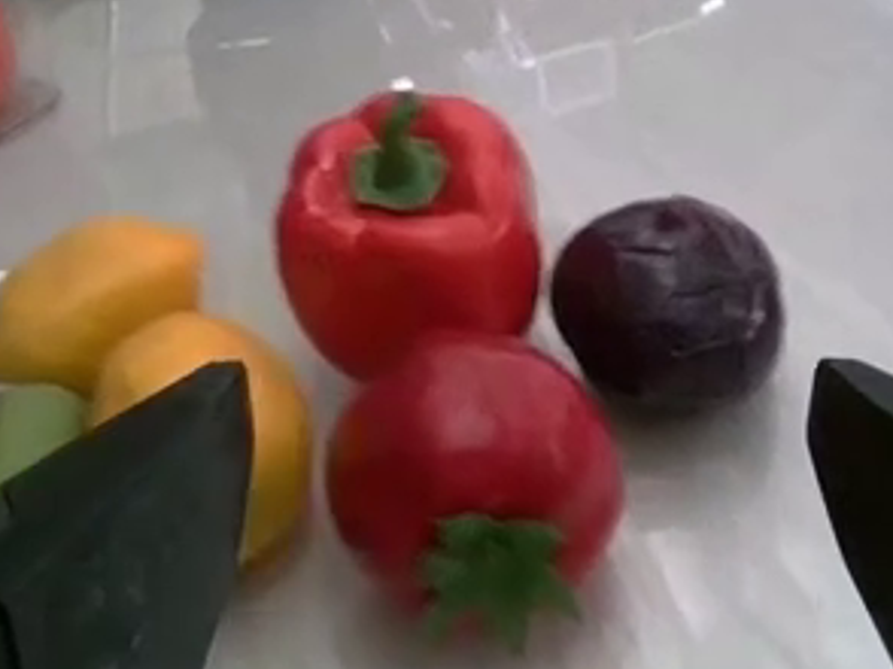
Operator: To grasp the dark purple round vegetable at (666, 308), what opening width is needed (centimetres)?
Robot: That'd be about 5.9 cm.
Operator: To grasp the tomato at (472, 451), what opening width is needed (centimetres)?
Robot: That'd be about 6.4 cm.
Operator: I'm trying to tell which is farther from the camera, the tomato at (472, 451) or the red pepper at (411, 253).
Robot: The farther one is the red pepper.
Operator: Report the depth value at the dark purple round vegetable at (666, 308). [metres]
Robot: Depth: 0.253 m.
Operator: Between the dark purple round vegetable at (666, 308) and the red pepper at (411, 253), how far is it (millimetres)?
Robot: approx 66 mm
